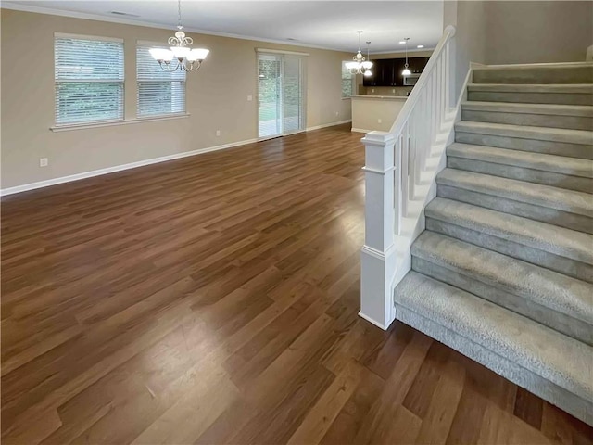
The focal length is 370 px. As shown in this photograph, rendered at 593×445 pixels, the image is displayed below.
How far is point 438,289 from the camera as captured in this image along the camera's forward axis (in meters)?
2.20

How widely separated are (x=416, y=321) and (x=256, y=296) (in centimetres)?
108

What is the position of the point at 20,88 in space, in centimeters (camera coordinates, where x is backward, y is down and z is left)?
(-495, -180, 370)

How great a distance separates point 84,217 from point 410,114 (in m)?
3.72

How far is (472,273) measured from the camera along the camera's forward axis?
2.12 m

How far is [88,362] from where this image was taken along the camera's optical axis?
6.48 feet

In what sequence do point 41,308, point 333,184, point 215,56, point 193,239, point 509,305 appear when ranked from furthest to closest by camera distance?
point 215,56
point 333,184
point 193,239
point 41,308
point 509,305

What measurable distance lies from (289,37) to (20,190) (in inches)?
240

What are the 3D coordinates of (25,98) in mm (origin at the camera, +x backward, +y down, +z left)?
(-5023, -1684, 3689)

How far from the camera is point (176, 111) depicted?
23.4 ft

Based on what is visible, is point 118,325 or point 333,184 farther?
point 333,184

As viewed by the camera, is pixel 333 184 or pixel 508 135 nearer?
pixel 508 135

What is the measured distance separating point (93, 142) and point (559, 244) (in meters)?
6.22

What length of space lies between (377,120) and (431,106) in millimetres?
7779

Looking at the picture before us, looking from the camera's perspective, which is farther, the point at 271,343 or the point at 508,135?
the point at 508,135

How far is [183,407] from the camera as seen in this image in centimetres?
169

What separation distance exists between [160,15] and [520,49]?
5039 mm

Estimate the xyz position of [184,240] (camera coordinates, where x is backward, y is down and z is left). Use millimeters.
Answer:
(-3531, 173, 1068)

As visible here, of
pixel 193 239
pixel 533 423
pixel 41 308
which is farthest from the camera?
pixel 193 239

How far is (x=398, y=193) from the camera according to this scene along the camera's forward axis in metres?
2.27

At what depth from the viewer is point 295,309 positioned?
244 cm

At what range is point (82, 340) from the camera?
2150 millimetres

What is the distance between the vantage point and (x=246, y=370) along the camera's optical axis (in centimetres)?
192
